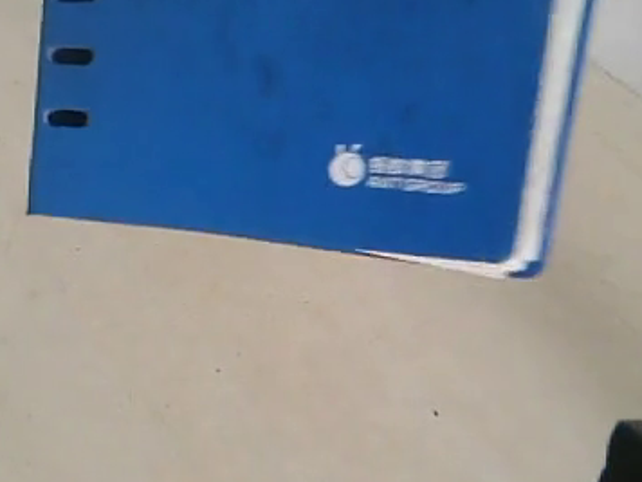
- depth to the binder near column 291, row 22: 6in
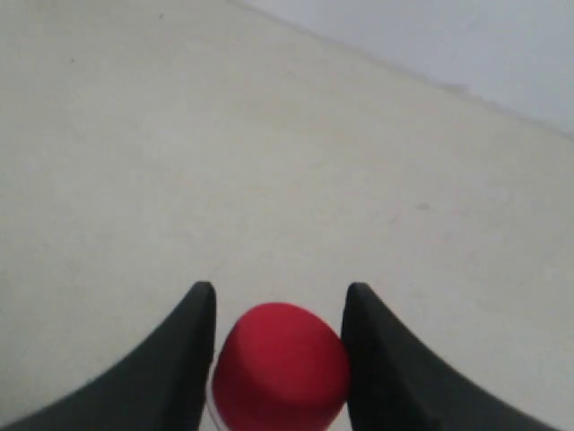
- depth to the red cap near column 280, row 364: 4in
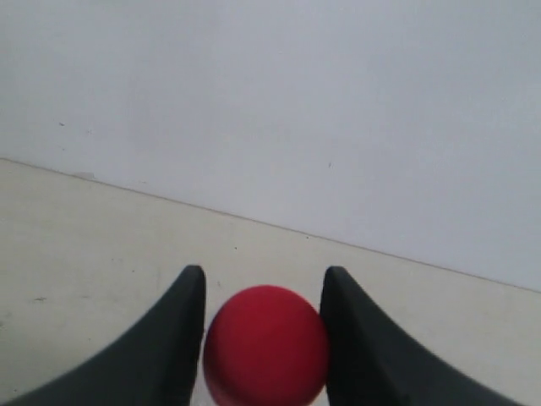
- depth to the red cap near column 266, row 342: 4in
